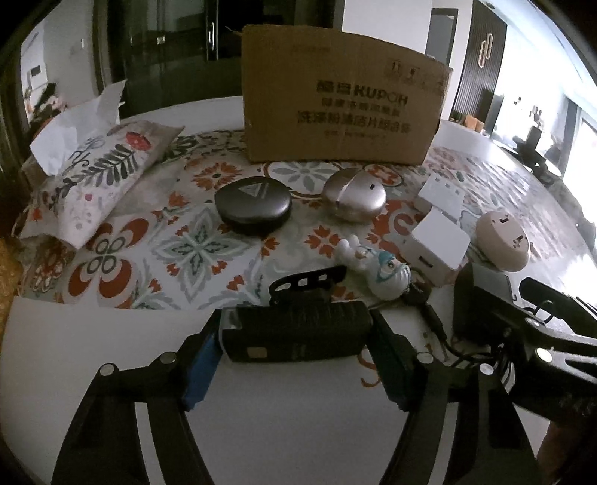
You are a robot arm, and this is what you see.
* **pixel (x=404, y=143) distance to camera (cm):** 23.2
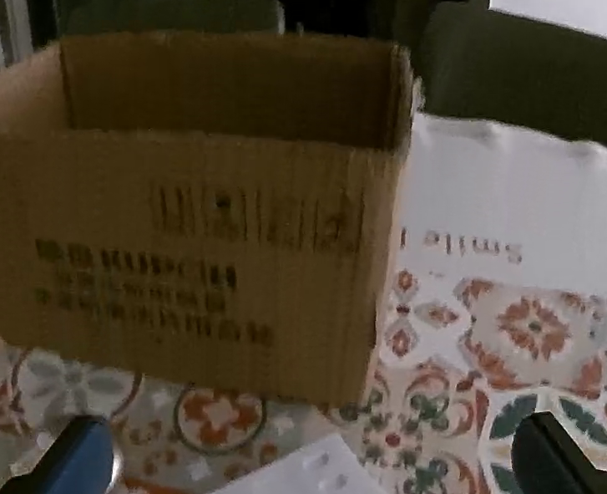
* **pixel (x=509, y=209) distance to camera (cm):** 43.1
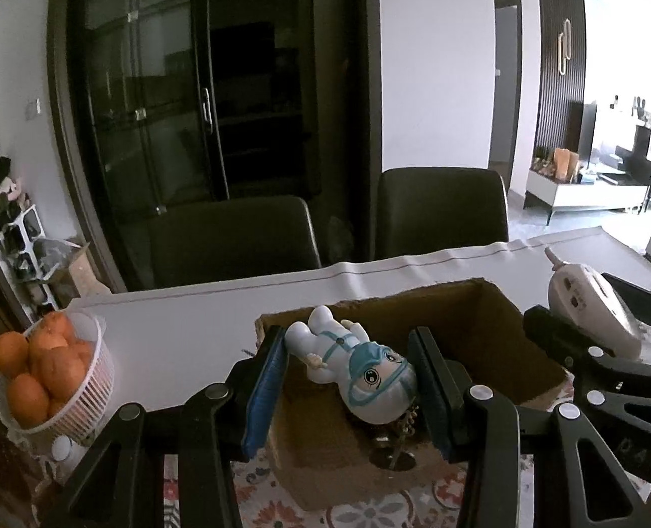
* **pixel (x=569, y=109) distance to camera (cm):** 195.1
